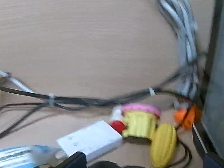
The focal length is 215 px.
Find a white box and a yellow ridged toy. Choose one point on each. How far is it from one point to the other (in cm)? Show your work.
White box: at (91, 140), depth ≈ 27.9 cm
Yellow ridged toy: at (164, 145), depth ≈ 27.1 cm
Gap across the image ≈ 9.7 cm
Depth gap = 27.9 − 27.1 = 0.8 cm
Total distance = √(gap across the image² + depth gap²) = √(9.7² + 0.8²) = 9.7 cm
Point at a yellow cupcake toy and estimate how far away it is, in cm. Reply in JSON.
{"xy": [141, 123], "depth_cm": 28.3}
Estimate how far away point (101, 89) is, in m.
0.35
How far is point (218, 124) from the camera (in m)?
0.23
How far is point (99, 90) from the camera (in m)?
0.35
